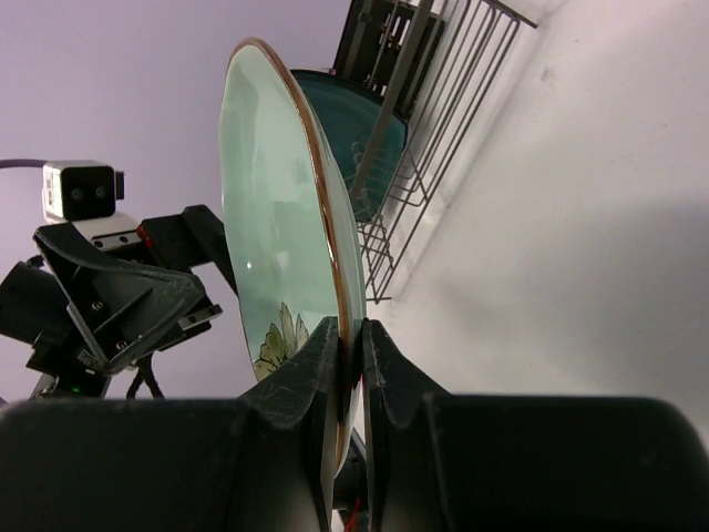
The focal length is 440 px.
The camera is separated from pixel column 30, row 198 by 73.7 cm.
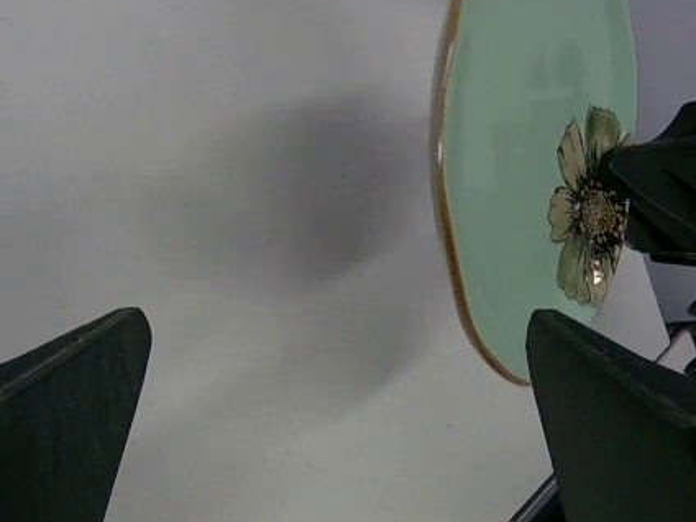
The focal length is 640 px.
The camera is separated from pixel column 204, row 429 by 34.2 cm.
